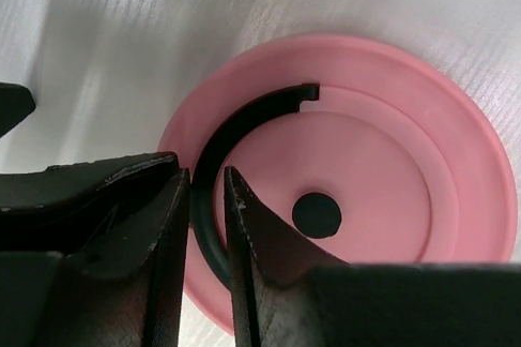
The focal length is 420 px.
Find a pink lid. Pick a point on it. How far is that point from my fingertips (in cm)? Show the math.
Where the fingertips would meet: at (205, 174), depth ~ 14.9 cm
Pink lid: at (393, 146), depth ~ 14.1 cm
Forward = object depth - fingertip depth = 14.1 - 14.9 = -0.8 cm
Right of the fingertips ~ 6.3 cm
Down from the fingertips ~ -1.0 cm
Total distance = sqrt(forward**2 + right**2 + down**2) = sqrt((-0.8)**2 + 6.3**2 + (-1.0)**2) = 6.4 cm
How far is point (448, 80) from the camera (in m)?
0.135
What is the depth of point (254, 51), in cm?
14.7
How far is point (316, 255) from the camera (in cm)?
7.7
